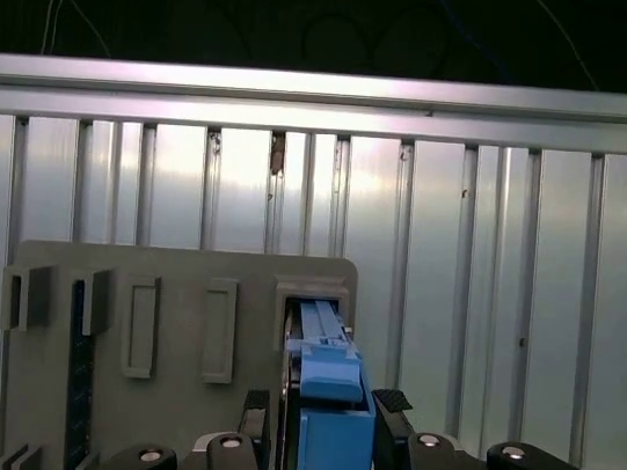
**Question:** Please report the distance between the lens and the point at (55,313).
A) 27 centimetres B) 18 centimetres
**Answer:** A

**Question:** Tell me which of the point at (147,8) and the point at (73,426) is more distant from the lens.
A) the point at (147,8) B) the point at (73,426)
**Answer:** A

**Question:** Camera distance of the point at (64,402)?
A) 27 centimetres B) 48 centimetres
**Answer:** A

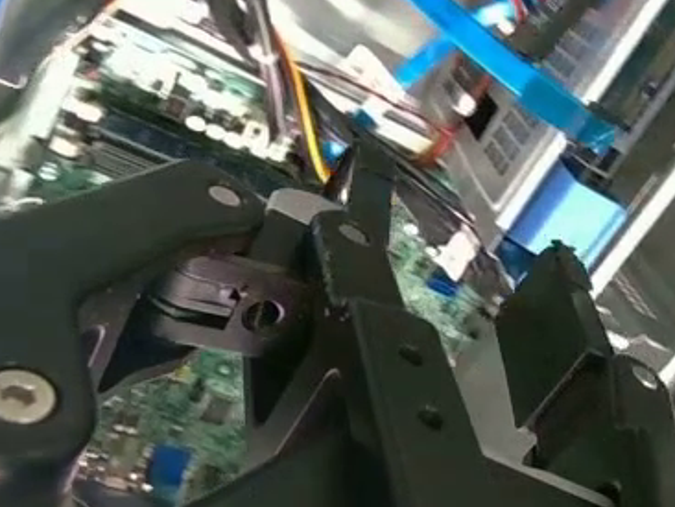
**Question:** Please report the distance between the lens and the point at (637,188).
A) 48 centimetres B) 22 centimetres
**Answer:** B

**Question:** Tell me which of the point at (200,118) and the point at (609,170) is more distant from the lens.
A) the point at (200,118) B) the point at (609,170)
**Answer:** A

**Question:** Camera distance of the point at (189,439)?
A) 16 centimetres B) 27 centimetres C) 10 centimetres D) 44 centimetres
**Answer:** D

